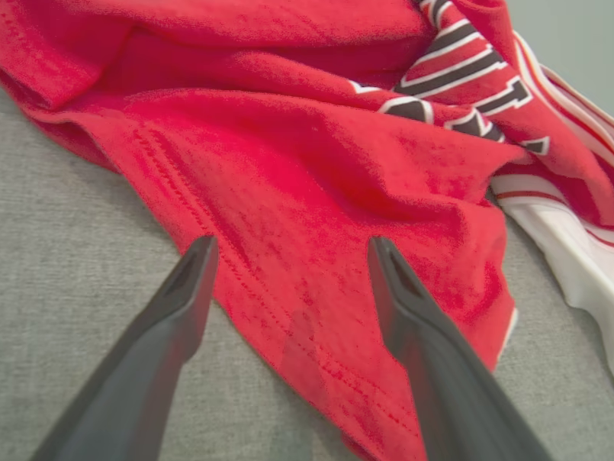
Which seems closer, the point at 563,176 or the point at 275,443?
the point at 275,443

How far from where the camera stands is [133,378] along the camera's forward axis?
0.065m

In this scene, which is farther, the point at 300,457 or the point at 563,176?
the point at 563,176

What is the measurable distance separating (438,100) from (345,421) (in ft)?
0.443

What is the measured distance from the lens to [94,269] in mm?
119

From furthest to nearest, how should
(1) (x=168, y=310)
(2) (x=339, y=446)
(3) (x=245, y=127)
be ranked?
(3) (x=245, y=127)
(2) (x=339, y=446)
(1) (x=168, y=310)

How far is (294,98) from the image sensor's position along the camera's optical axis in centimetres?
14.4

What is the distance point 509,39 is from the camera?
0.569 feet

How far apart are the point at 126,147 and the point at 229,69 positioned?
0.050 meters

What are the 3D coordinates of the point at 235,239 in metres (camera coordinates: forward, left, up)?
(0.139, 0.027, -0.003)

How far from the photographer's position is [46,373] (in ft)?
0.330

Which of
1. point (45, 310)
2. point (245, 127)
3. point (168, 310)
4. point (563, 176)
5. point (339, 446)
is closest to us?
point (168, 310)

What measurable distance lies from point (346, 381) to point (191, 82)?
0.129 meters

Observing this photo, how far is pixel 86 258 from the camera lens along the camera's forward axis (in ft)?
0.392

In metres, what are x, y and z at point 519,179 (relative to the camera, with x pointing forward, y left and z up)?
(0.223, -0.123, 0.030)

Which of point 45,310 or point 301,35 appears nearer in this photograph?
point 45,310

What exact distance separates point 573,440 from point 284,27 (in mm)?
221

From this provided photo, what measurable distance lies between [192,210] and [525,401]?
0.167m

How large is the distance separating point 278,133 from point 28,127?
0.315 ft

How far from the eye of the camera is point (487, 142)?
0.538 feet

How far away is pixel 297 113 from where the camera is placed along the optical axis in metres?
0.143

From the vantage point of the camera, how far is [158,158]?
134 millimetres

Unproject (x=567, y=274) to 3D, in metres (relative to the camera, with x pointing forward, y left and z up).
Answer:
(0.219, -0.148, -0.025)
